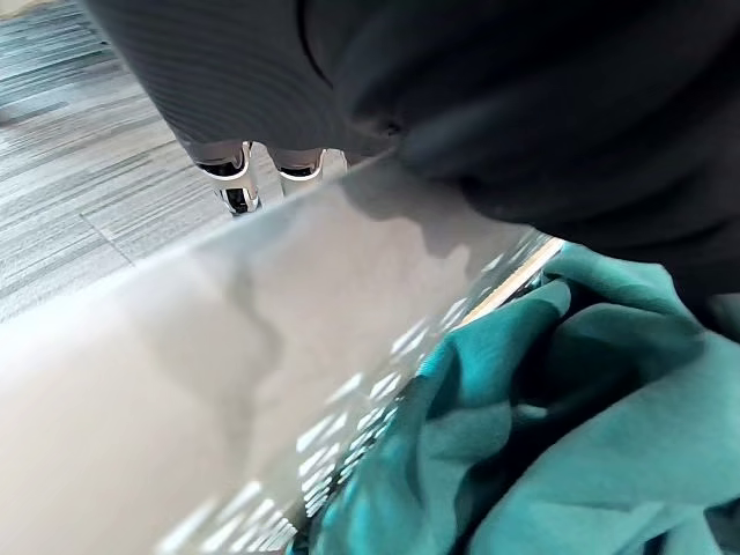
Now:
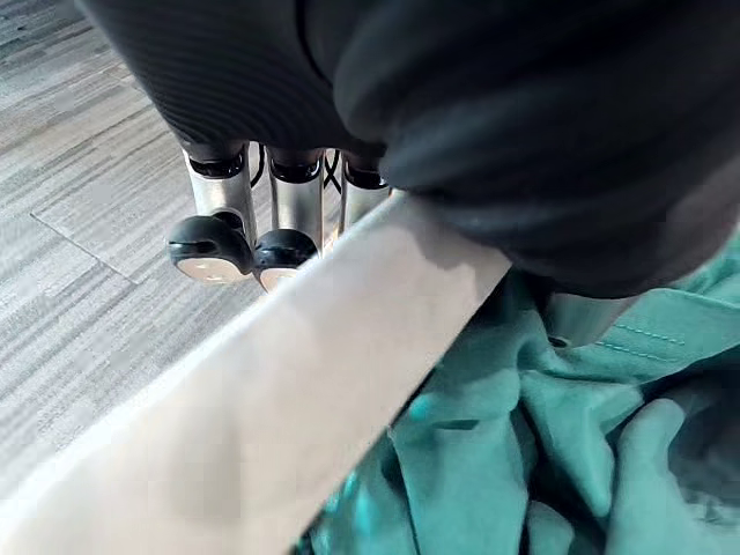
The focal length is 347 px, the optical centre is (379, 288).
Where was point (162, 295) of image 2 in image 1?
hidden
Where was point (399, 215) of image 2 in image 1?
moved
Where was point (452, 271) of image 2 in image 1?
moved
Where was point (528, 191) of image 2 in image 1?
on the gripper
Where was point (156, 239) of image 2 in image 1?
hidden
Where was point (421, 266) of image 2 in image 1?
moved
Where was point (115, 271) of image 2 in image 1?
hidden
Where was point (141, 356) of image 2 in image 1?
hidden
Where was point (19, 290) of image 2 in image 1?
[54, 286]
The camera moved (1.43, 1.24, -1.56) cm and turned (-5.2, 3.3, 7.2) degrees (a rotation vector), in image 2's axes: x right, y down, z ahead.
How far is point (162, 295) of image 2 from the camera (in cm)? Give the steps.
Same point in image 1: hidden, so can't triangulate
Depth ≈ 64.0 cm
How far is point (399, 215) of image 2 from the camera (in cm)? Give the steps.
Same point in image 1: it moved, so can't triangulate
Depth ≈ 6.9 cm
